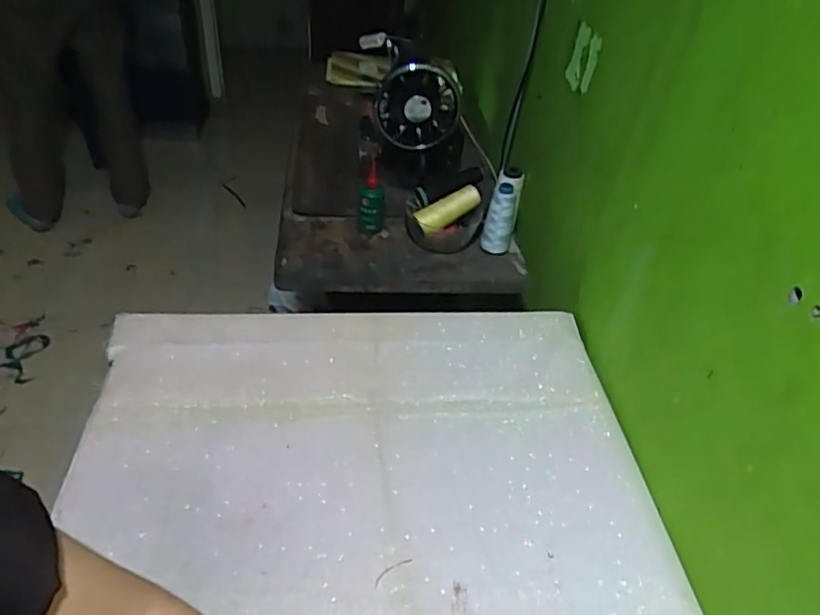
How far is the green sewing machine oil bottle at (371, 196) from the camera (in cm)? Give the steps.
Edge pixels: (374, 159), (368, 234)
Physical size ≈ 11.9 cm
Apparent size = √((374 − 368)² + (234 − 159)²) = 75 px
Focal length ≈ 600 px
Depth = focal length × physical size ÷ apparent size = 600 × 11.9 ÷ 75 = 95.2 cm
